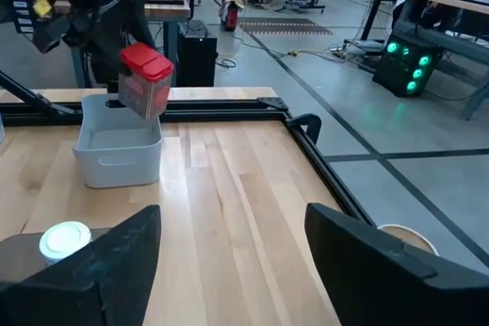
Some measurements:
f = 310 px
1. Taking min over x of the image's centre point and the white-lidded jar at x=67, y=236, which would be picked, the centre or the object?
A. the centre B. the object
B.
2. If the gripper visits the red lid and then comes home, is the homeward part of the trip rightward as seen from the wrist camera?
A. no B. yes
B.
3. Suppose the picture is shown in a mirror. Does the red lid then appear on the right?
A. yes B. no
A.
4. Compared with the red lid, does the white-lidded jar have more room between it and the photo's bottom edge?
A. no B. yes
A.
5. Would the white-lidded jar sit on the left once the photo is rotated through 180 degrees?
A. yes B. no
B.
